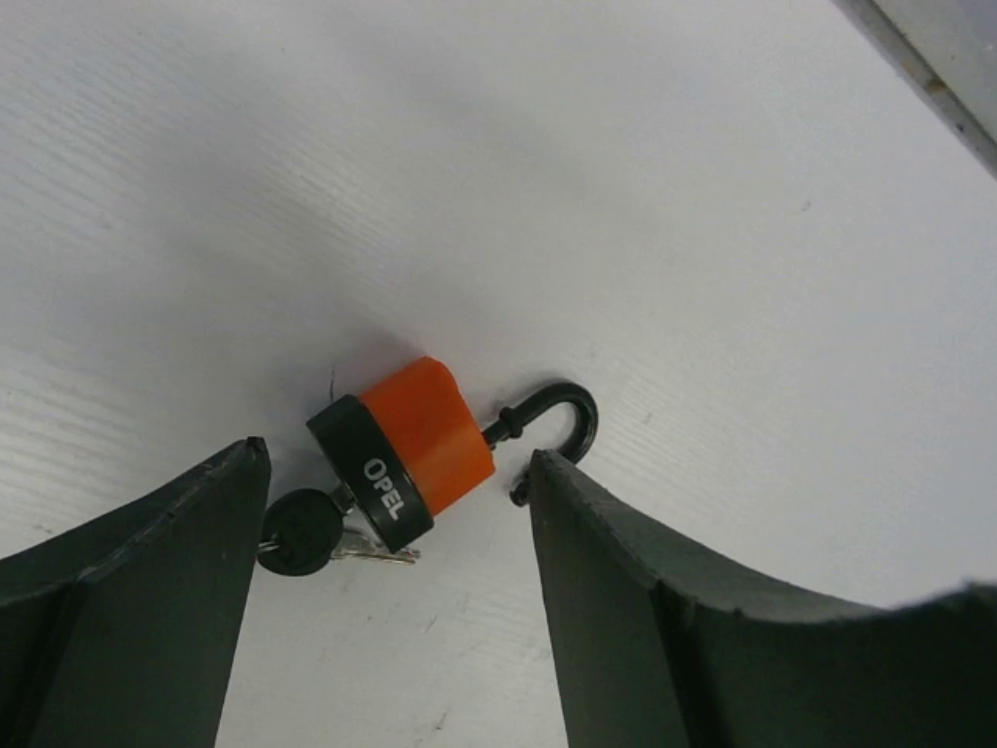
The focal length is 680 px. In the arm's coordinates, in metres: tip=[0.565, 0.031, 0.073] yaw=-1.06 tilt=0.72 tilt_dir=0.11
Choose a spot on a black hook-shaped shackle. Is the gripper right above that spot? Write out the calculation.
Black hook-shaped shackle: at (556, 393)
Spot straight below the gripper: (354, 411)
Gap right in the image ≈ 0.070 m
Gap up in the image ≈ -0.002 m
Image right, in the arm's axes = (cos(yaw), sin(yaw)) = (cos(-1.06), sin(-1.06)) = (0.489, -0.872)
Image up, in the arm's axes = (-sin(yaw), cos(yaw)) = (0.872, 0.489)
Move = gap right * image right + gap up * image up = 0.070 * (0.489, -0.872) + (-0.002) * (0.872, 0.489) = (0.032, -0.062) m
Goal = tip + move = (0.565, 0.031) + (0.032, -0.062) = (0.597, -0.031) m
Distance to move = sqrt(0.032^2 + (-0.062)^2) = 0.070 m
Lined up (within 0.02 m)? 0.070 >= 0.02, so no
